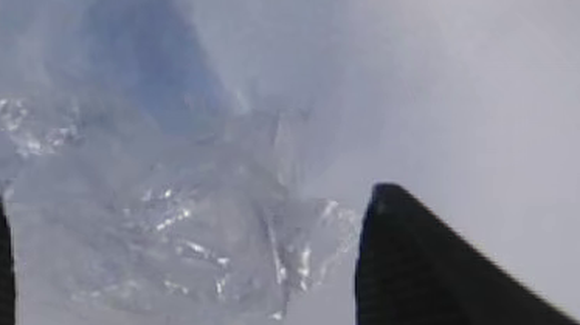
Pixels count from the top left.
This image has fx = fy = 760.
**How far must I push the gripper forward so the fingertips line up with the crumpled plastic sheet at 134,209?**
Around 1.5 in to go.

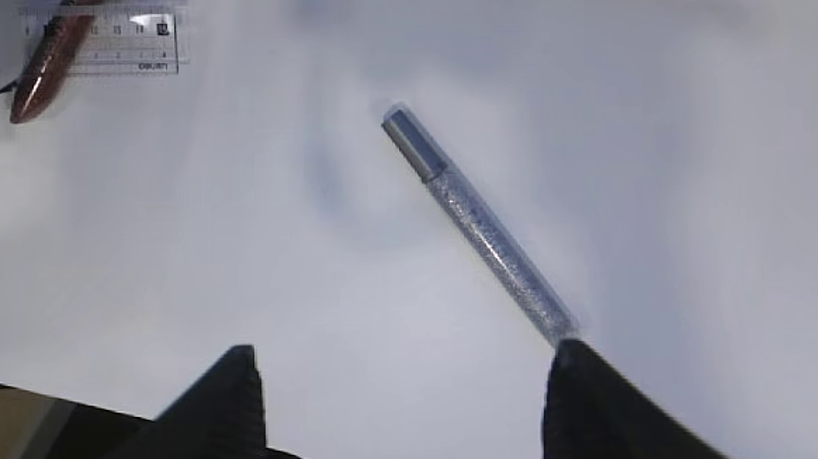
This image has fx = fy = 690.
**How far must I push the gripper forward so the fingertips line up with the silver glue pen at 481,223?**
Around 6.8 in to go.

